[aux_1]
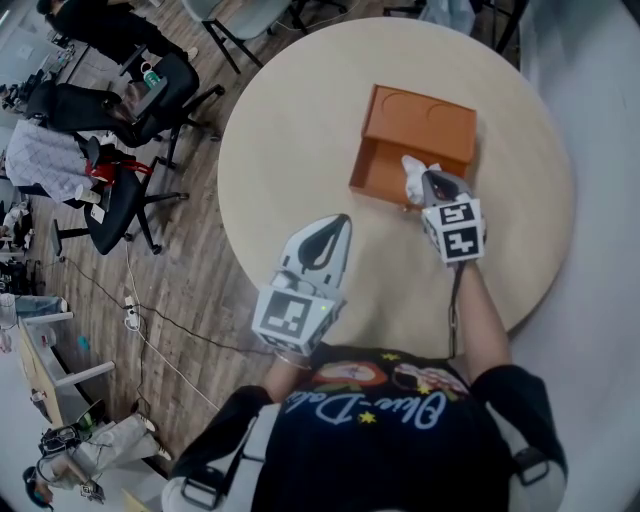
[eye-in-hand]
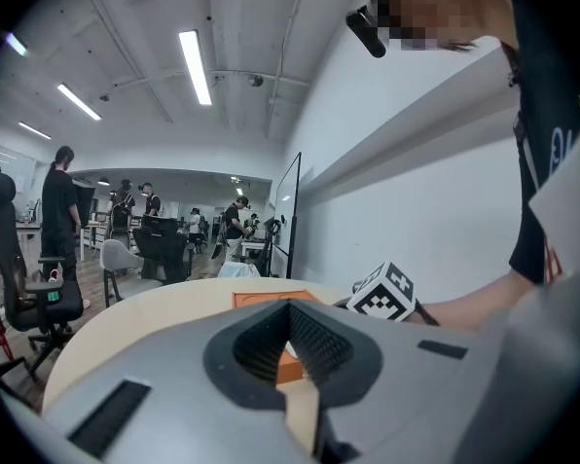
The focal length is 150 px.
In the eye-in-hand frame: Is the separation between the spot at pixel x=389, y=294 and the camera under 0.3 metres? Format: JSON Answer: {"result": true}
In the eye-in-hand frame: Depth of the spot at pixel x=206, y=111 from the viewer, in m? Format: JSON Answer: {"result_m": 2.35}
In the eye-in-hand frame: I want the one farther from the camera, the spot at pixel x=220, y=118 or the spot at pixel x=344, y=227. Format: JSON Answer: {"result": "spot at pixel x=220, y=118"}
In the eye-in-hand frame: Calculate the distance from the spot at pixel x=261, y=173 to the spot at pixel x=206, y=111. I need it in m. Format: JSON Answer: {"result_m": 1.89}
